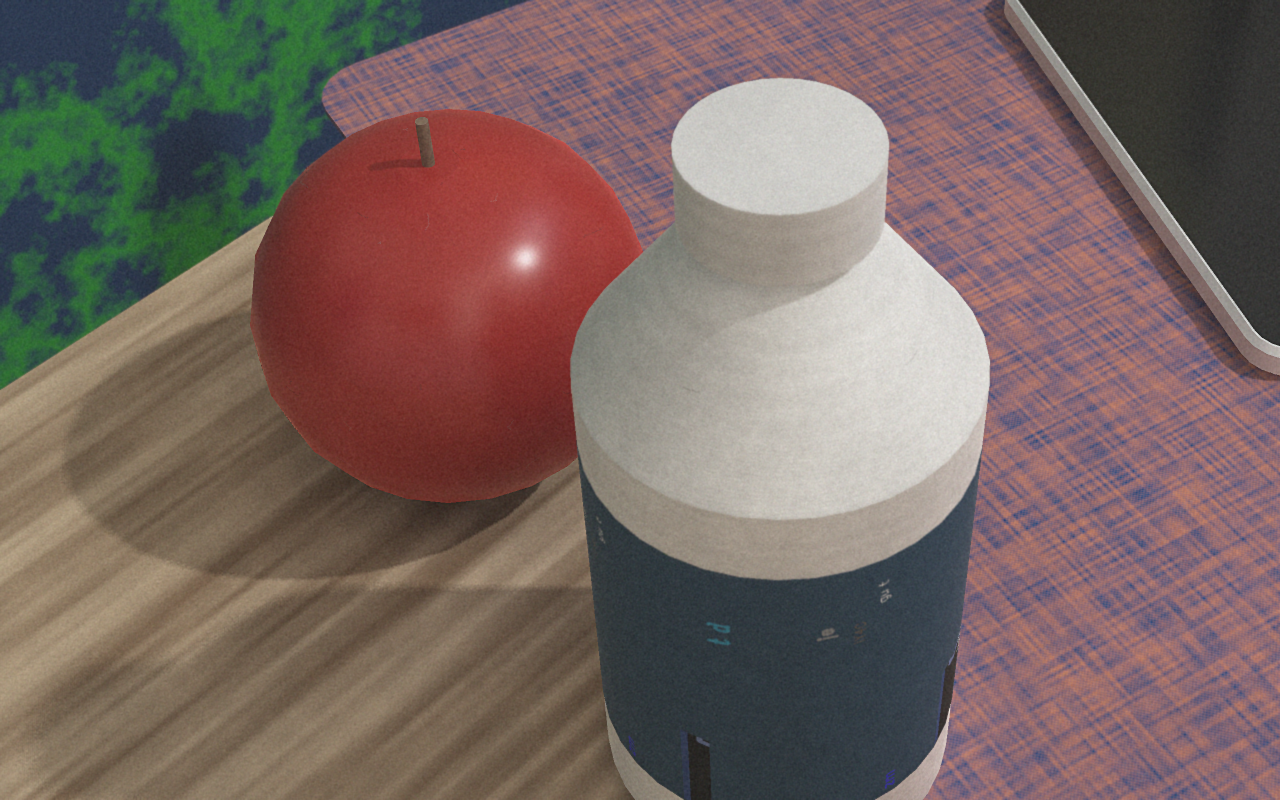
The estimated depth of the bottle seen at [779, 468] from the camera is 26.9 centimetres.
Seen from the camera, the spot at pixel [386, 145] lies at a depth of 37.0 centimetres.
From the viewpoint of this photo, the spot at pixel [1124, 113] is 47.0 centimetres away.
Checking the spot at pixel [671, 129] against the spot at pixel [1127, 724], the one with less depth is the spot at pixel [1127, 724].
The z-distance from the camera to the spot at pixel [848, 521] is 27.3 centimetres.
